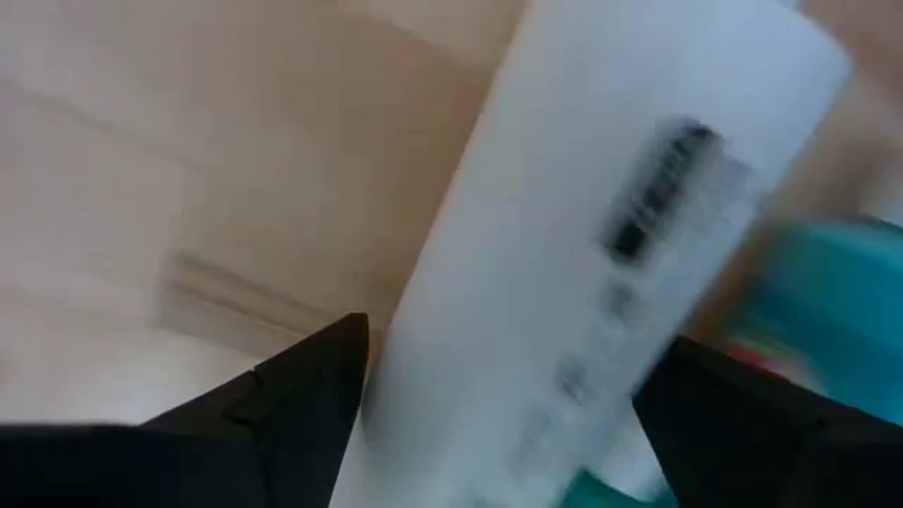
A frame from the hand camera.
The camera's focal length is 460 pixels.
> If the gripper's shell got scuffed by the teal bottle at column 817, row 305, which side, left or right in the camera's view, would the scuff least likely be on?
left
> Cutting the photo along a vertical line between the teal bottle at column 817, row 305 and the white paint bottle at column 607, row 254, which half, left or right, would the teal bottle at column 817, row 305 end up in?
right
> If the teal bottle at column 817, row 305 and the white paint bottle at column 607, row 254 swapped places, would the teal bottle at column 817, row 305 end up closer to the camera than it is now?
yes
